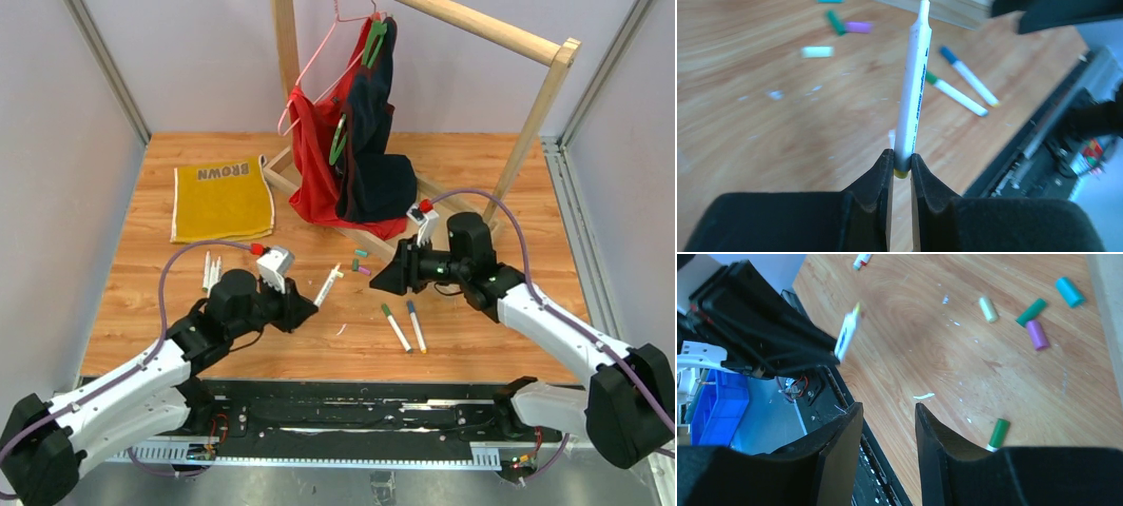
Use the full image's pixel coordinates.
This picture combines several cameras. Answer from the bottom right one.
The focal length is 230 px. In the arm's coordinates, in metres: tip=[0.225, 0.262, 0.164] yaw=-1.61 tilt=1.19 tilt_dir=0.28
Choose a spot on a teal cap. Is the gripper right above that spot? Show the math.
Teal cap: pixel (1070, 291)
Spot straight below the gripper: (974, 416)
Error right in the picture ≈ 0.107 m
Error up in the picture ≈ 0.113 m
Picture right, in the arm's axes = (cos(yaw), sin(yaw)) = (cos(-1.61), sin(-1.61)) = (-0.039, -0.999)
Picture up, in the arm's axes = (-sin(yaw), cos(yaw)) = (0.999, -0.039)
Move = error right · picture right + error up · picture up = 0.107 · (-0.039, -0.999) + 0.113 · (0.999, -0.039) = (0.109, -0.111) m
Goal = tip + move = (0.225, 0.262) + (0.109, -0.111) = (0.334, 0.151) m
Distance to move = √(0.109² + (-0.111)²) = 0.156 m
Lined up (within 0.02 m)? 0.156 ≥ 0.02, so no
